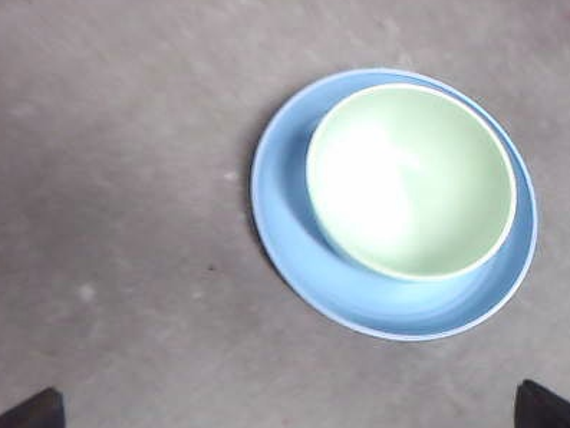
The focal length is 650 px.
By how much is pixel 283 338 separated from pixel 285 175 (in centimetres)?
11.3

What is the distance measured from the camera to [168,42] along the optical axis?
497mm

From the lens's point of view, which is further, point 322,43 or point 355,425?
point 322,43

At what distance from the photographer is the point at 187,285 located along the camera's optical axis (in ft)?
1.40

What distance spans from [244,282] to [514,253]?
18.8 centimetres

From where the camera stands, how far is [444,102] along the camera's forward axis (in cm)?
44.4

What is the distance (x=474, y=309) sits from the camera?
432mm

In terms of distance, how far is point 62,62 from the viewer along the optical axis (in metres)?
0.48

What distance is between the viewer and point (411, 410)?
1.365ft

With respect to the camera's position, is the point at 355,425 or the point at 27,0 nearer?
the point at 355,425

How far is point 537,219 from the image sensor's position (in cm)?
48.6

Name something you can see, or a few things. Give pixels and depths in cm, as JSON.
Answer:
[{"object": "bowl", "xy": [411, 181], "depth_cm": 47.4}]

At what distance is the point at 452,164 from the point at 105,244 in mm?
244

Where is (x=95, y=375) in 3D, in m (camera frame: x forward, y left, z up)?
(0.396, 0.116, -0.099)

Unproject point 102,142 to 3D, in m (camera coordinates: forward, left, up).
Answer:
(0.457, 0.126, 0.049)

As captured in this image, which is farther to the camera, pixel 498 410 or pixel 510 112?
pixel 510 112

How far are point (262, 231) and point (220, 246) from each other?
0.04 metres

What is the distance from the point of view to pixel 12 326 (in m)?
0.40
